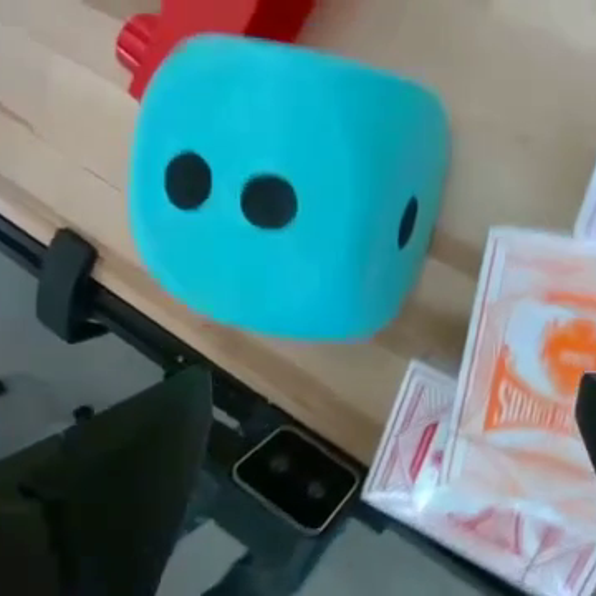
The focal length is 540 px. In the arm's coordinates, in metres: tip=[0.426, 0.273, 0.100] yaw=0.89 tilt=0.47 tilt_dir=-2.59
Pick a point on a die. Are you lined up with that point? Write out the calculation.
Die: pixel (288, 182)
Spot straight below the gripper: (474, 320)
Gap right in the picture ≈ -0.040 m
Gap up in the picture ≈ 0.042 m
Picture right, in the arm's axes = (cos(yaw), sin(yaw)) = (cos(0.89), sin(0.89)) = (0.629, 0.777)
Picture up, in the arm's axes = (-sin(yaw), cos(yaw)) = (-0.777, 0.629)
Move = gap right · picture right + gap up · picture up = -0.040 · (0.629, 0.777) + 0.042 · (-0.777, 0.629) = (-0.058, -0.005) m
New position = tip + move = (0.426, 0.273) + (-0.058, -0.005) = (0.368, 0.268) m
Distance to move = √((-0.058)² + (-0.005)²) = 0.058 m
Lined up (within 0.02 m)? 0.058 ≥ 0.02, so no
